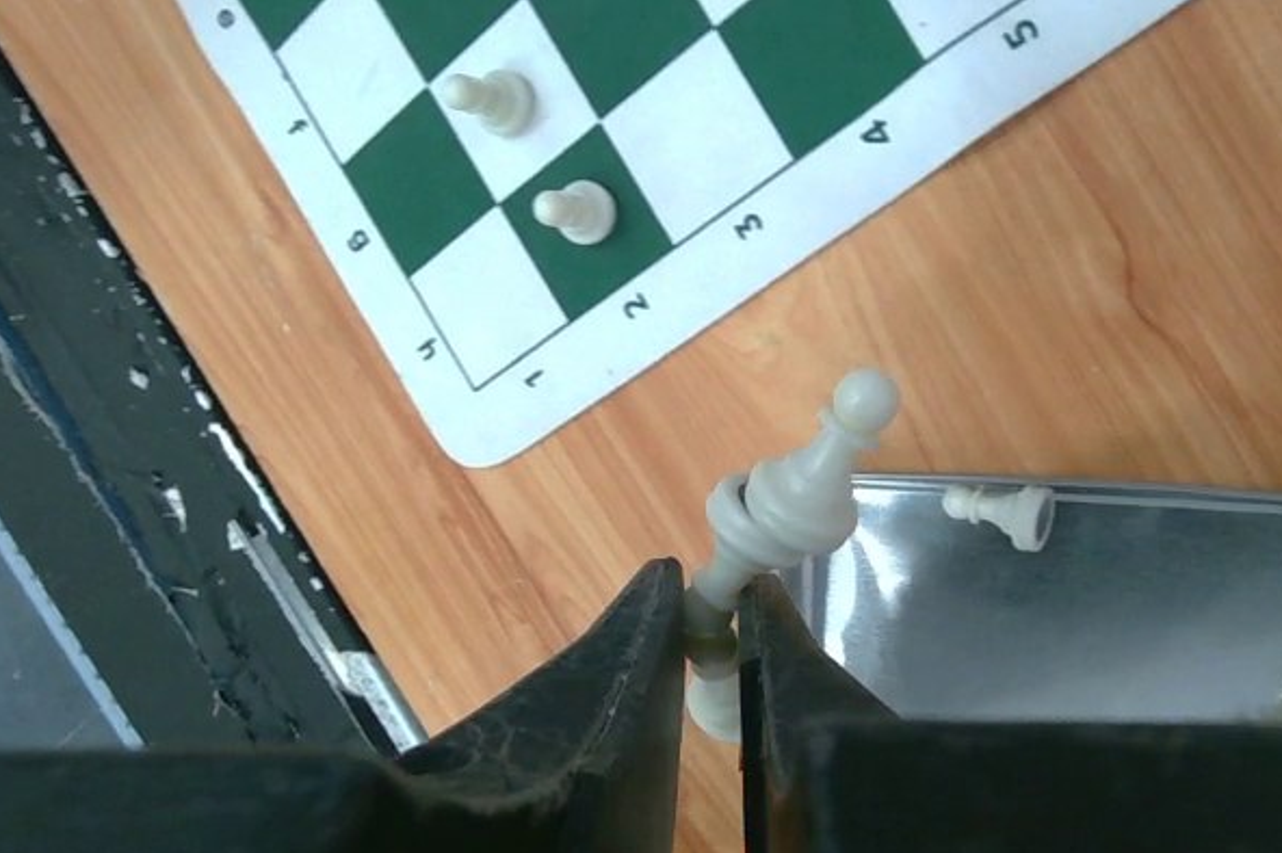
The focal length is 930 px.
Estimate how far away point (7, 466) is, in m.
0.337
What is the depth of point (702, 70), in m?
0.223
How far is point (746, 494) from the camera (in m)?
0.125
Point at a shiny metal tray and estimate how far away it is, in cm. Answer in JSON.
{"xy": [1161, 622], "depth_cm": 21.8}
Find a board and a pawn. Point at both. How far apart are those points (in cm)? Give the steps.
Board: pixel (761, 92), depth ~ 22.0 cm
Pawn: pixel (577, 211), depth ~ 22.8 cm
Difference across the image ~ 5.2 cm
Depth difference = 22.8 - 22.0 = 0.8 cm
Total distance = sqrt(difference across the image**2 + depth difference**2) = sqrt(5.2**2 + 0.8**2) = 5.3 cm
